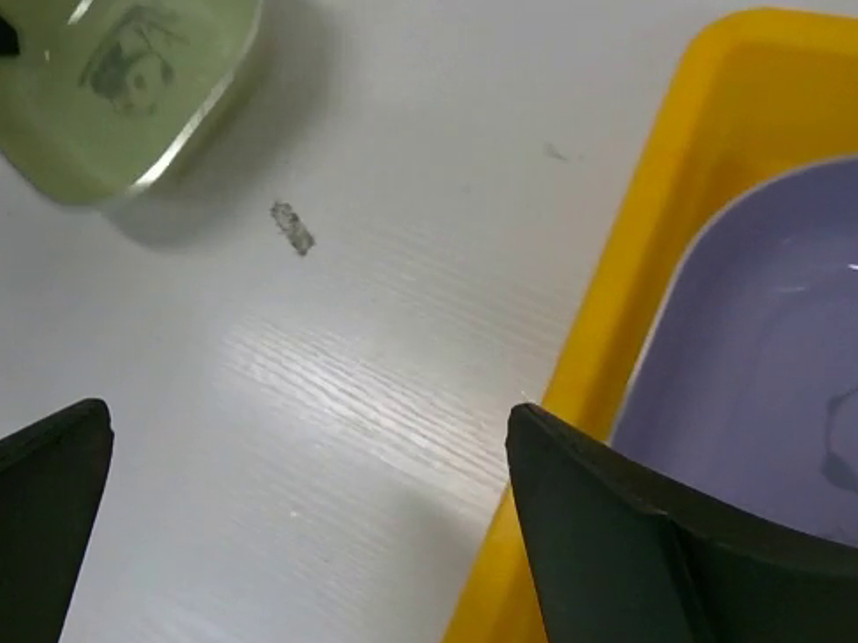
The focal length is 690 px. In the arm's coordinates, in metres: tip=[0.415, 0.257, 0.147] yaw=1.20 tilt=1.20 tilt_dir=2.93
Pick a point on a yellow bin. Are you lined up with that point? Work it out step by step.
Yellow bin: at (777, 88)
Where the gripper would land if lowered vertically: (444, 473)
Offset right in the image: about 0.118 m
Offset up in the image: about 0.105 m
Image right, in the arm's axes = (cos(yaw), sin(yaw)) = (cos(1.20), sin(1.20)) = (0.362, 0.932)
Image up, in the arm's axes = (-sin(yaw), cos(yaw)) = (-0.932, 0.362)
Move = offset right * image right + offset up * image up = 0.118 * (0.362, 0.932) + 0.105 * (-0.932, 0.362) = (-0.055, 0.148) m
New position = tip + move = (0.415, 0.257) + (-0.055, 0.148) = (0.360, 0.405) m
Length of the move = sqrt((-0.055)^2 + 0.148^2) = 0.158 m
Lined up (within 0.02 m)? 0.158 >= 0.02, so no
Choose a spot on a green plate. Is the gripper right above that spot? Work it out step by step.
Green plate: at (134, 7)
Where the gripper would land if lowered vertically: (444, 473)
Offset right in the image: about -0.140 m
Offset up in the image: about 0.230 m
Image right, in the arm's axes = (cos(yaw), sin(yaw)) = (cos(1.20), sin(1.20)) = (0.362, 0.932)
Image up, in the arm's axes = (-sin(yaw), cos(yaw)) = (-0.932, 0.362)
Move = offset right * image right + offset up * image up = -0.140 * (0.362, 0.932) + 0.230 * (-0.932, 0.362) = (-0.265, -0.047) m
New position = tip + move = (0.415, 0.257) + (-0.265, -0.047) = (0.150, 0.210) m
Length of the move = sqrt((-0.265)^2 + (-0.047)^2) = 0.269 m
Lined up (within 0.02 m)? 0.269 >= 0.02, so no
